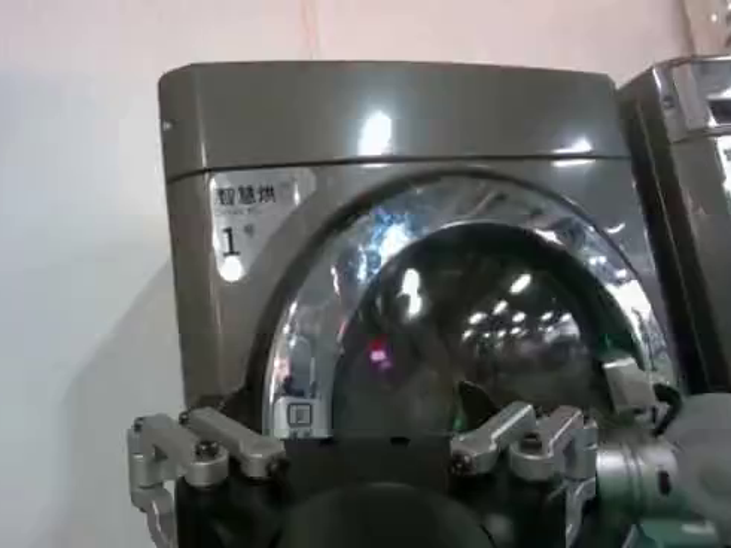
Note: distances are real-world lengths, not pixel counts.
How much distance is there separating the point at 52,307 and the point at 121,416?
286 millimetres

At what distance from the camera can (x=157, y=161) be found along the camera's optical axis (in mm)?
1189

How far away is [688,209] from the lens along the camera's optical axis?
0.769 m

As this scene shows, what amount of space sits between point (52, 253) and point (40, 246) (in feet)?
0.098

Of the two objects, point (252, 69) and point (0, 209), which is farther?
point (0, 209)

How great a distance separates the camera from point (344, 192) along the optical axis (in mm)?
581

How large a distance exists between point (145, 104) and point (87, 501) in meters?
0.934

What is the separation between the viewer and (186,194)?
54.0cm

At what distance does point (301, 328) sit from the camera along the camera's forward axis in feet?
1.791

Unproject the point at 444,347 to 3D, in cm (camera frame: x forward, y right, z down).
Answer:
(64.7, 10.1, 9.6)

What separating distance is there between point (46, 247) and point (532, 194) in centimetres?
102.1

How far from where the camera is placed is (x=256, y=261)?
0.536m

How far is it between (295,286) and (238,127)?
19.5cm

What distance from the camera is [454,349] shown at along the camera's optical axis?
651mm

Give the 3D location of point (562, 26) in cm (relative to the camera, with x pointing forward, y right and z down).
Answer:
(183.5, 71.0, -90.1)

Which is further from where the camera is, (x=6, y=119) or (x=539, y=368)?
(x=6, y=119)

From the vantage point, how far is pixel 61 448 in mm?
1000

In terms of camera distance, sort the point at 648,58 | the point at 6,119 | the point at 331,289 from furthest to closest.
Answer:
the point at 648,58 > the point at 6,119 > the point at 331,289

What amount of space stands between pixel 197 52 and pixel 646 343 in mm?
1231

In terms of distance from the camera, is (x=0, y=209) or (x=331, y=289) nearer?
(x=331, y=289)

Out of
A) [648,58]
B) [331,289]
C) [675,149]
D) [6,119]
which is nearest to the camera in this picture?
[331,289]

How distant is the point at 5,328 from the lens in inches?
39.47

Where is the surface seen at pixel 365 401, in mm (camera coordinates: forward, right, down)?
(597, -1, 155)
